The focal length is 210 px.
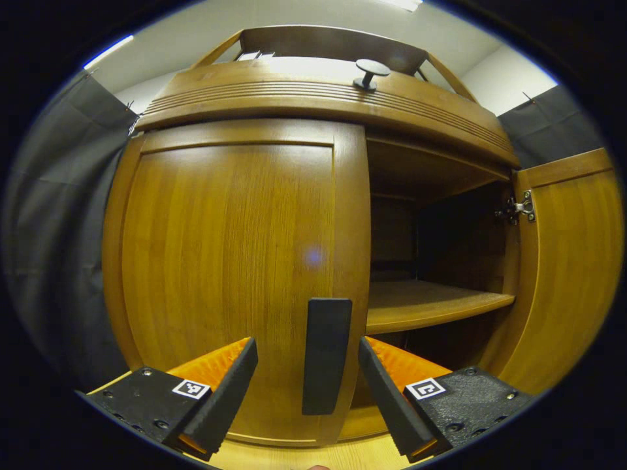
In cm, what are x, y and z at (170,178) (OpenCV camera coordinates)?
(-13.3, -6.1, 15.5)

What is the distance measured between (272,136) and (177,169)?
0.314 feet

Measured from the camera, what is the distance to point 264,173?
16.7 centimetres

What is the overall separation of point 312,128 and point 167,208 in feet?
0.520

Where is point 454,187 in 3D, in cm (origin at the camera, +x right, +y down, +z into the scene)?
(26.7, -10.3, 32.0)

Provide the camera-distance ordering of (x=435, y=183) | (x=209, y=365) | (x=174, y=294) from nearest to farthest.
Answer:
(x=209, y=365), (x=174, y=294), (x=435, y=183)

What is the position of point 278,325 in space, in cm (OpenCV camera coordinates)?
(-2.9, 8.5, 15.7)

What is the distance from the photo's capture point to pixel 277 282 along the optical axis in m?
0.161

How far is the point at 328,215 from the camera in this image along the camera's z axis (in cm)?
17.0

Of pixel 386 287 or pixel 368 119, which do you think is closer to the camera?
pixel 368 119

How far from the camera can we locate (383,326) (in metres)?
0.180

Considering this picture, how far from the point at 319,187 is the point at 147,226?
162 mm

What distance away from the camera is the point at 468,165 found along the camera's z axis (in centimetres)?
20.9

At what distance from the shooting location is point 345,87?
0.174m

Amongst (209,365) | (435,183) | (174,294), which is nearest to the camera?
(209,365)

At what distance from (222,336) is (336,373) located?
0.340 ft

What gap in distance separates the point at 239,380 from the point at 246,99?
0.263 meters

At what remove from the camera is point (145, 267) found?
14.4 cm

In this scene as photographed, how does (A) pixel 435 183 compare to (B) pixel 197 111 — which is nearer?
(B) pixel 197 111

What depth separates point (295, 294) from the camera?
16.1 centimetres

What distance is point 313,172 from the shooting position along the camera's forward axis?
17.2 cm

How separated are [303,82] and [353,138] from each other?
0.318ft
